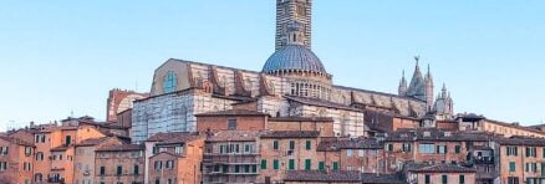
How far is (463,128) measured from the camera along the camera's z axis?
234 ft

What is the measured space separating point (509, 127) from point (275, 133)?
2540 cm

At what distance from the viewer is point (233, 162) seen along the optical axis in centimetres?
6086

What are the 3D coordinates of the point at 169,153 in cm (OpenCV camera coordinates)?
(-641, 387, 6065)

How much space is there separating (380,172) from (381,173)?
0.27m

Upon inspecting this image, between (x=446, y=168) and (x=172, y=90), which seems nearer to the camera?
(x=446, y=168)

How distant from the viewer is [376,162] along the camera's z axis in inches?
2373

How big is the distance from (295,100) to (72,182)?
681 inches

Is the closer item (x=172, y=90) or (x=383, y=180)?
(x=383, y=180)

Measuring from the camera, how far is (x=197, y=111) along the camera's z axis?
6914 cm

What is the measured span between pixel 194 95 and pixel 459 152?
65.6 feet

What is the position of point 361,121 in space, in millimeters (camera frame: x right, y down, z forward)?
(6807, 2232, 73188)

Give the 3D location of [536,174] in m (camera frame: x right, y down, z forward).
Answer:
(16.22, 5.06, 58.01)

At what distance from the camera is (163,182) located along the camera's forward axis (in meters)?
60.4

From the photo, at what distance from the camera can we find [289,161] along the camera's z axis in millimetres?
59618

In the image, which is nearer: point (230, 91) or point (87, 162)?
point (87, 162)

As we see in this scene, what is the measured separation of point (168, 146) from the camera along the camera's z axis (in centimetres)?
6152

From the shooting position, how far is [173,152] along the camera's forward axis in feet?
200

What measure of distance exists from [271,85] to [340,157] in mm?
20095

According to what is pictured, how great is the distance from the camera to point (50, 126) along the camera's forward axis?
69358mm

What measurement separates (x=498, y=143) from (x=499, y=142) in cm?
11
